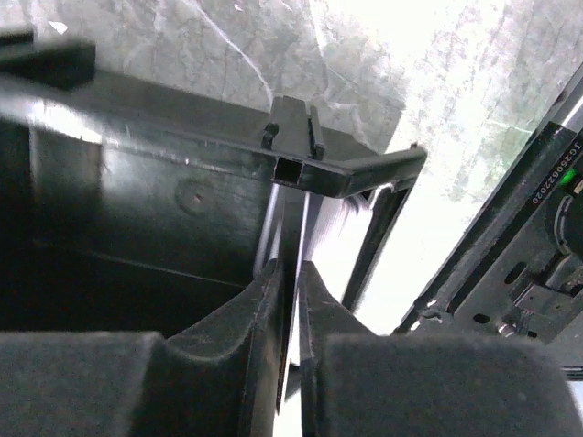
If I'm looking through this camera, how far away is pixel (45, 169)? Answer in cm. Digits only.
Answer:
18.6
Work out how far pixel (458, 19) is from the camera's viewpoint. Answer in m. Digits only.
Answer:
0.161
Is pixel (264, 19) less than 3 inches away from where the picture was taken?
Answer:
nope
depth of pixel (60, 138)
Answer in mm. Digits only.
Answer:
179
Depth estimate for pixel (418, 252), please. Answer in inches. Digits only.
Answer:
8.5
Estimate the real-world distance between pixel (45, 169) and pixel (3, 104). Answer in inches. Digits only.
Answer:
3.6
